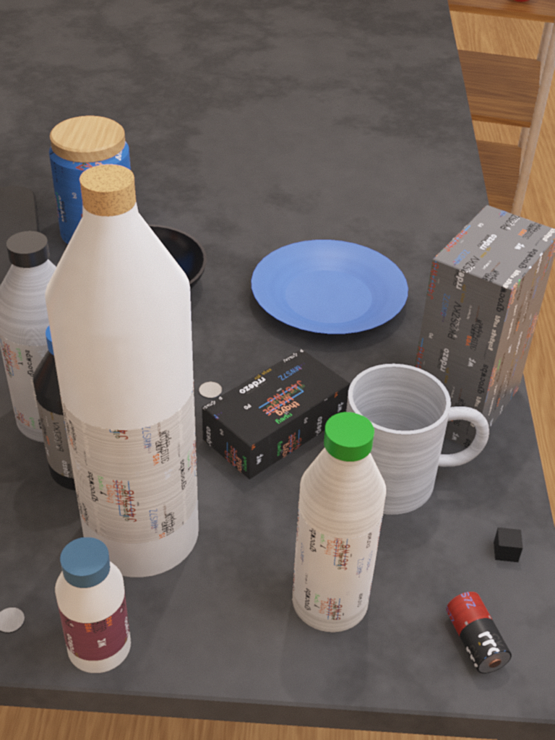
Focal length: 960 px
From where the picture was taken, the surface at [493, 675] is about 66.1 cm away.
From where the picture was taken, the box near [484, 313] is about 73.2 cm away.
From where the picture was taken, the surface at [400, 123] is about 126.3 cm away.
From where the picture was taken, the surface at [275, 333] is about 93.0 cm away.
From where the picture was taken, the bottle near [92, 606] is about 60.6 cm away.
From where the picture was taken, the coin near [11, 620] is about 67.9 cm away.
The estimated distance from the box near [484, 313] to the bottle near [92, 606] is 35.8 cm.
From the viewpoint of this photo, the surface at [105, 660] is 64.5 cm away.
